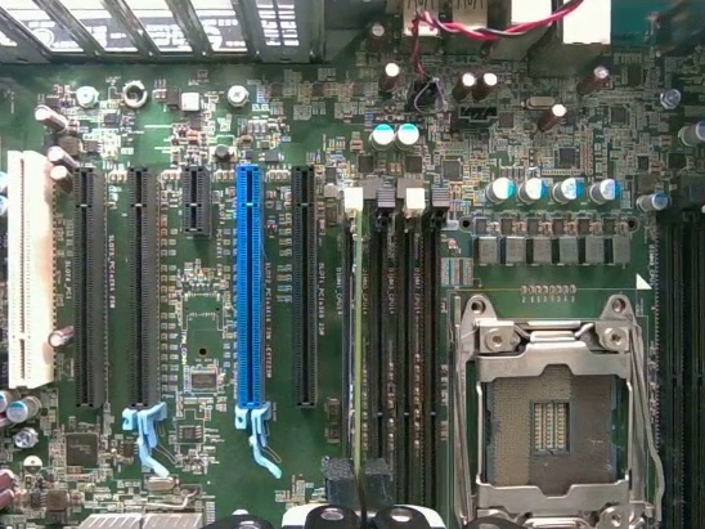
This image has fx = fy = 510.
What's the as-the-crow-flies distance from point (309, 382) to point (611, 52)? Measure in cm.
Around 17.7 cm.
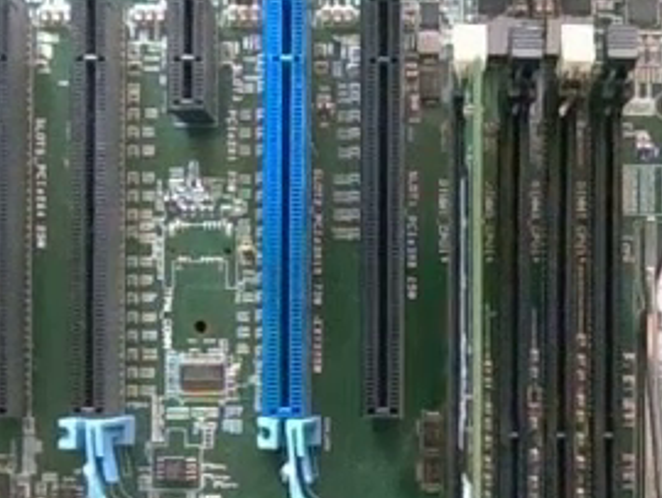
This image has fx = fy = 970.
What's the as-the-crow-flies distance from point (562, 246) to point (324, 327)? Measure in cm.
Around 5.5 cm.
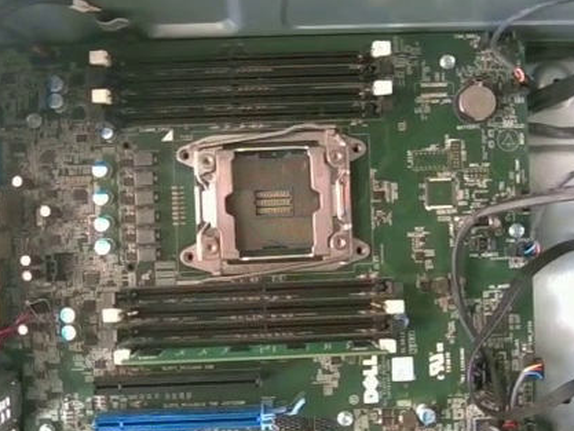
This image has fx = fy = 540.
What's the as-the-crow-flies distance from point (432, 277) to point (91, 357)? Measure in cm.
Around 19.4 cm.
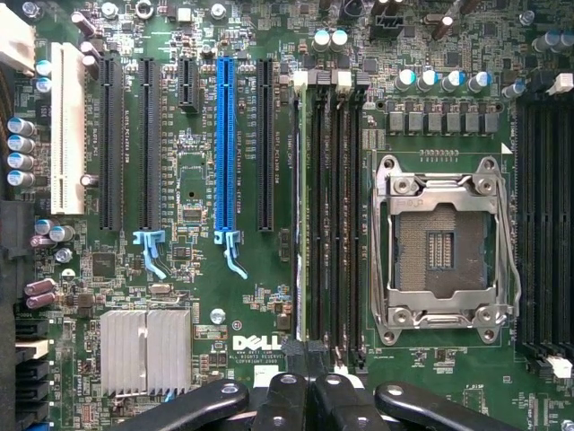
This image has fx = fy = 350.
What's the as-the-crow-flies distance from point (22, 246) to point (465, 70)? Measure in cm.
Around 25.2 cm.
